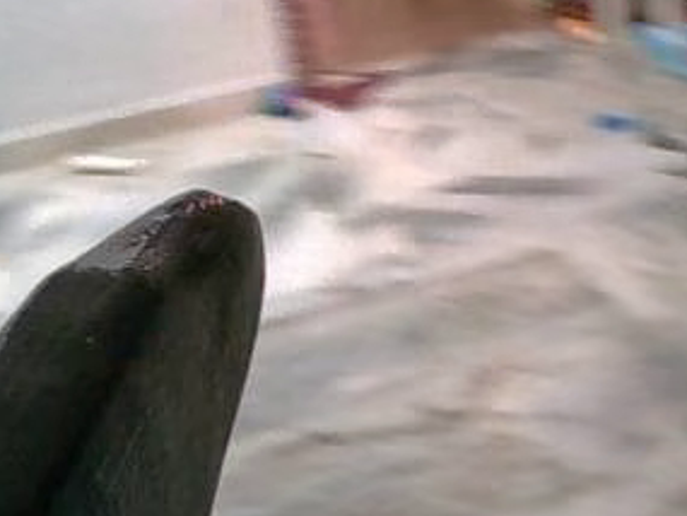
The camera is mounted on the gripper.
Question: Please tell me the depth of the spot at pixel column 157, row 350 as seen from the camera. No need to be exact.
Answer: Somewhere near 3 inches.

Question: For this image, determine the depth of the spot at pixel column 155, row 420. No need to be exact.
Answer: Maybe 3 inches.

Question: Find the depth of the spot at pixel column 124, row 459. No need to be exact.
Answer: Its depth is about 3 inches.

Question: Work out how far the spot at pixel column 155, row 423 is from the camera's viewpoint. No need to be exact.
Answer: Approximately 3 inches.

